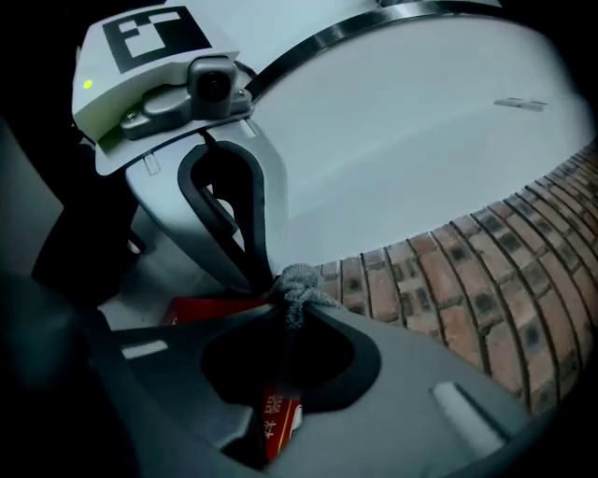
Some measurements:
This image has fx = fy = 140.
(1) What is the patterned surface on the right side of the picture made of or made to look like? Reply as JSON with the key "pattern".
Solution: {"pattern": "brick"}
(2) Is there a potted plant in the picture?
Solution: No, there is no potted plant in view.
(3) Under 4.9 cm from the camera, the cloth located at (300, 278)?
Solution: no
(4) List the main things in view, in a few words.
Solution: Gripper, small camera, black-and-white marker, grey fabric, red packaging, brick-patterned surface, white surface
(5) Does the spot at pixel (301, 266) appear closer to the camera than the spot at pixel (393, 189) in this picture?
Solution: yes
